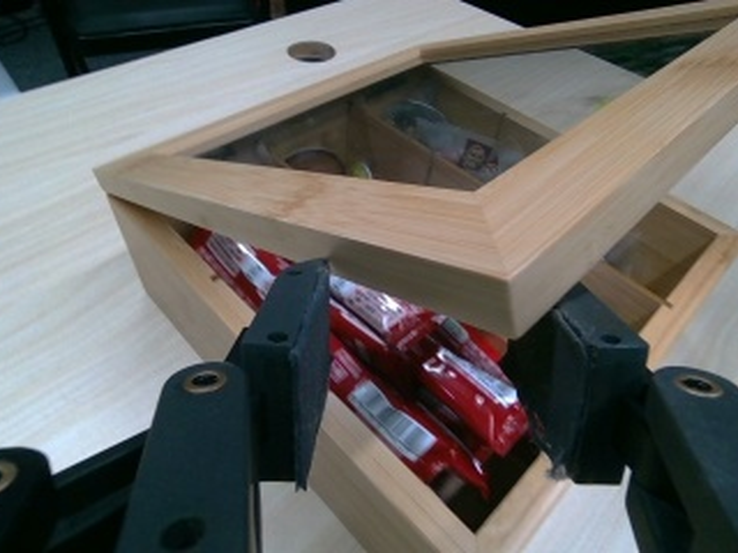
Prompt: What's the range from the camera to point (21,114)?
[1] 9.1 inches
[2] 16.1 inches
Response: [2]

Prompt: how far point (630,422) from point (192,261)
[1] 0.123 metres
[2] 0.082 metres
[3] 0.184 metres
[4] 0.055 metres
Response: [3]

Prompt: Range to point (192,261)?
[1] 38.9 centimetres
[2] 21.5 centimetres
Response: [2]

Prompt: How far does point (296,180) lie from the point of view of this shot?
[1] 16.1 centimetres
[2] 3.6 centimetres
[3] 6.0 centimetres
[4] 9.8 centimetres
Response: [1]

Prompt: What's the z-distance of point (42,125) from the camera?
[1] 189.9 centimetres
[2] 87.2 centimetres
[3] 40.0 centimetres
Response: [3]

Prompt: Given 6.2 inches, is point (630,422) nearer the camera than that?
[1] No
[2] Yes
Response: [2]

